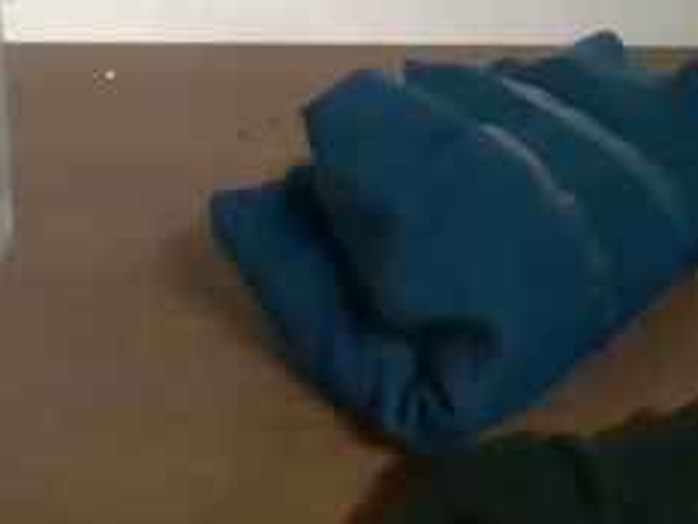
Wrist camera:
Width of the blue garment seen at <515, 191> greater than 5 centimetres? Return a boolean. True
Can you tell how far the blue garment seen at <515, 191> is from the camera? Roughly 30.6 centimetres.
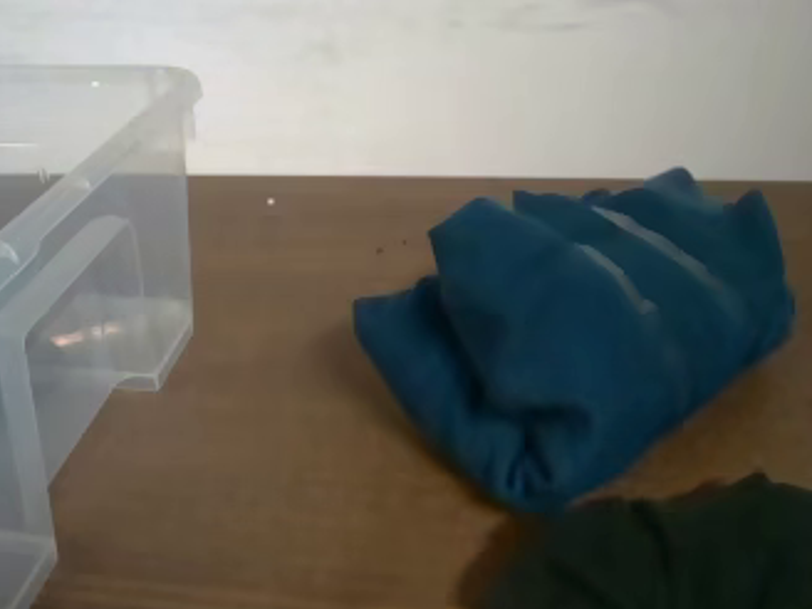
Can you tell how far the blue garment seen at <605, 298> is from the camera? Roughly 30.5 centimetres.
